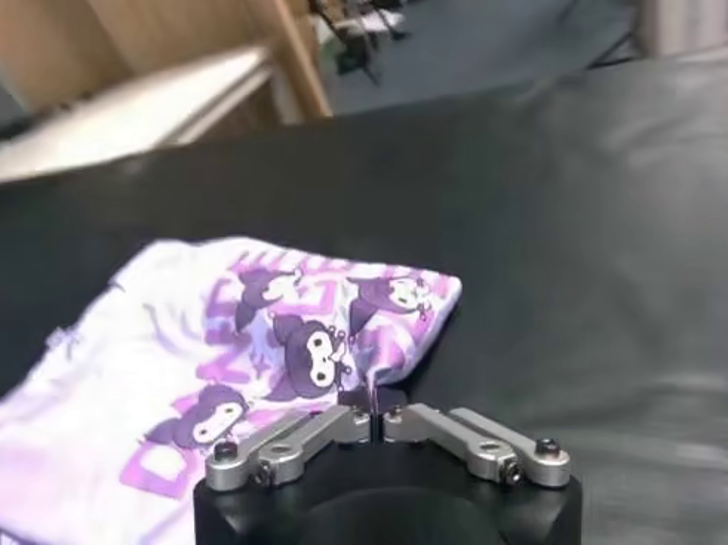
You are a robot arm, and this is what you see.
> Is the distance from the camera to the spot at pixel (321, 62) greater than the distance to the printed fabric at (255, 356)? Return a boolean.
True
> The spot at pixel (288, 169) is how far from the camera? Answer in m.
About 0.50 m
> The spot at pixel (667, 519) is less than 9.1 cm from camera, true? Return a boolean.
False
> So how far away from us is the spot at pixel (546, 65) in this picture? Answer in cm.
About 249 cm
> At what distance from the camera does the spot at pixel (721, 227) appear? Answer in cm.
About 26 cm
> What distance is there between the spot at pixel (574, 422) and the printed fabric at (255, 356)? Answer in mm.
About 160 mm
